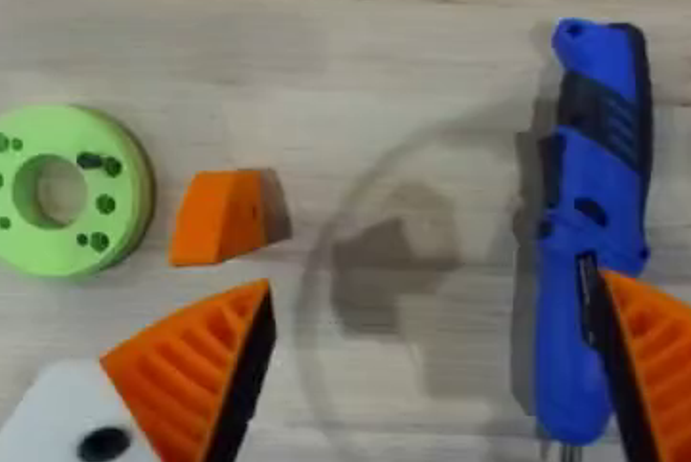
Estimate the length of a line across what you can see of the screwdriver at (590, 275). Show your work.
Real size ≈ 20.3 cm
Edges: (583, 448), (601, 24)
Size in the image = √((601 - 583)² + (448 - 24)²) = 424 px
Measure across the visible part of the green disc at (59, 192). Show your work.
Real size ≈ 8.6 cm
Edges: (59, 106), (59, 277)
Size in the image = 277 - 106 = 171 px
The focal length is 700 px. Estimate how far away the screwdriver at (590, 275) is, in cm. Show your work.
Depth = focal length · real size / size in the image = 700 · 20.3 / 424 = 33.5 cm
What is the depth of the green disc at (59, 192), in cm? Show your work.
Depth = focal length · real size / size in the image = 700 · 8.6 / 171 = 35.2 cm
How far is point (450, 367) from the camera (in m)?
0.379
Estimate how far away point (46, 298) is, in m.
0.379
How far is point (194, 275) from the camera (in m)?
0.376
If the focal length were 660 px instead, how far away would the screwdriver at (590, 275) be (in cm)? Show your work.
Depth = focal length · real size / size in the image = 660 · 20.3 / 424 = 31.6 cm
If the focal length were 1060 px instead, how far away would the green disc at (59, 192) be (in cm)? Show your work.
Depth = focal length · real size / size in the image = 1060 · 8.6 / 171 = 53.3 cm
